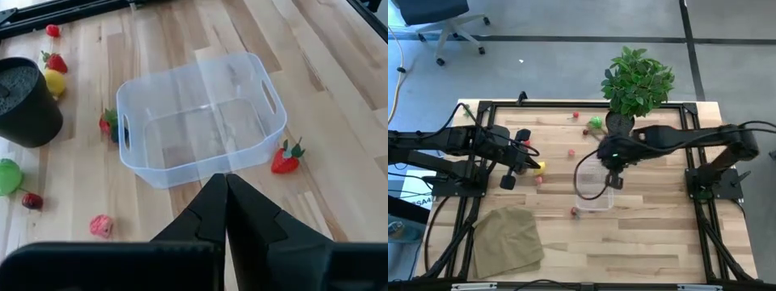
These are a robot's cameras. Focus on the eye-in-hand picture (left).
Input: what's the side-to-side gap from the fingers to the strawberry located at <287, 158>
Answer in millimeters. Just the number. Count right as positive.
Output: +93
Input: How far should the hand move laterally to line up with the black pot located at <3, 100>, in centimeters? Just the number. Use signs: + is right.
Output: -28.8
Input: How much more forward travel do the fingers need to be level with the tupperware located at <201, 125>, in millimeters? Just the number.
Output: 298
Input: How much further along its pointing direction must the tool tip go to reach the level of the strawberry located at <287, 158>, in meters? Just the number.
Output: 0.224
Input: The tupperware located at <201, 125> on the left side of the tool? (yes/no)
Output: Yes.
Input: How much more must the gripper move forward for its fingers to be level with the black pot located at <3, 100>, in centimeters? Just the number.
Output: 27.3
